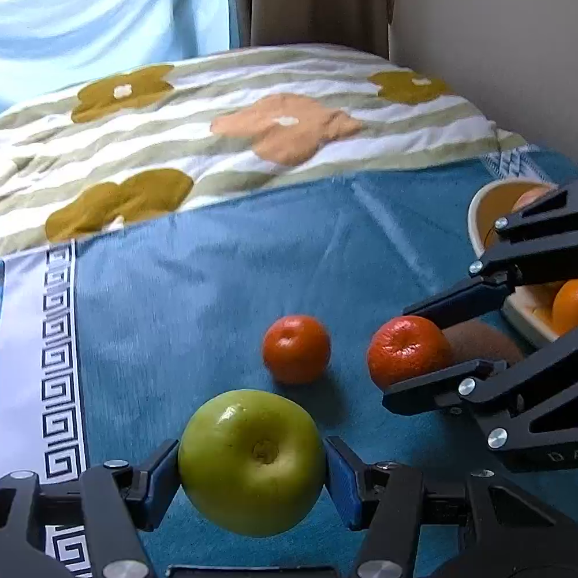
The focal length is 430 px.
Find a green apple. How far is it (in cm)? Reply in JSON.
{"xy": [252, 462], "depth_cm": 12.9}
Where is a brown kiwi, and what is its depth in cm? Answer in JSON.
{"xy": [483, 343], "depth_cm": 20.7}
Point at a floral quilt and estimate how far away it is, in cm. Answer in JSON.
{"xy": [203, 123], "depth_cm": 78.9}
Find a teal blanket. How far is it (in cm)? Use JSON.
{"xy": [203, 285], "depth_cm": 28.7}
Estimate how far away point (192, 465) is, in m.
0.131
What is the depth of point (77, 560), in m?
0.186
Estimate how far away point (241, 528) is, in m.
0.131
